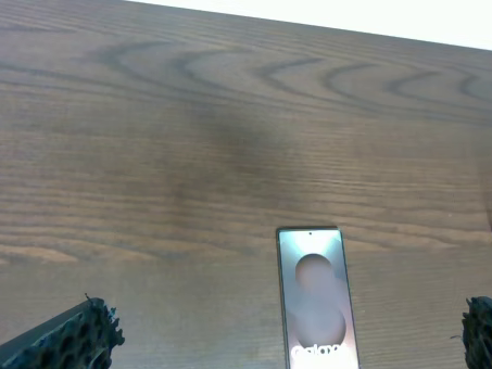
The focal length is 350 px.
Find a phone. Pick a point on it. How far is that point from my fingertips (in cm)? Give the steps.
Where the fingertips would meet: pixel (277, 320), depth ~ 9.5 cm
Phone: pixel (323, 361), depth ~ 35.9 cm
Ahead = object depth - fingertip depth = 35.9 - 9.5 = 26.4 cm
Right of the fingertips ~ 4.4 cm
Down from the fingertips ~ 13.6 cm
Straight-line distance = sqrt(ahead**2 + right**2 + down**2) = sqrt(26.4**2 + 4.4**2 + 13.6**2) = 30.0 cm
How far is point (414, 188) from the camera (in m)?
0.474
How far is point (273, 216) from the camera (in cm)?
41.0
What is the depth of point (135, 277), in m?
0.351
